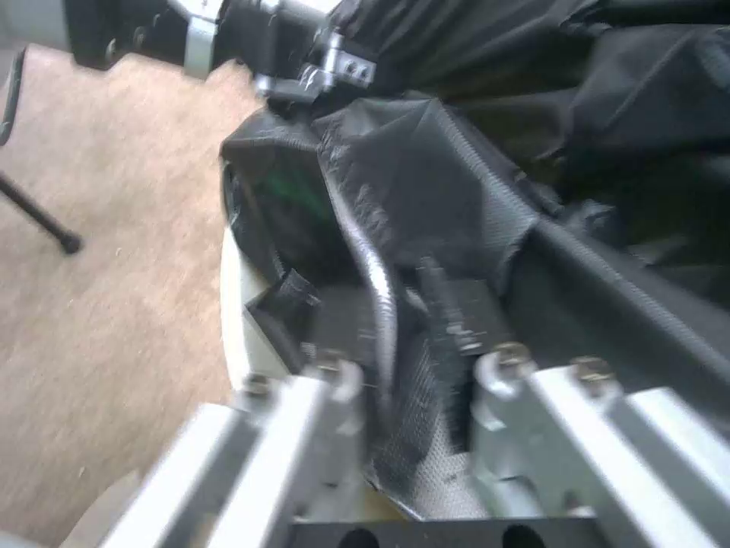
Q: what is distance of the spot at pixel (172, 428) to the camera
[A] 10 inches
[B] 21 inches
A: B
Q: Need depth of the spot at pixel (120, 478) from the camera.
[A] 2 inches
[B] 19 inches
[C] 9 inches
[D] 5 inches
A: B
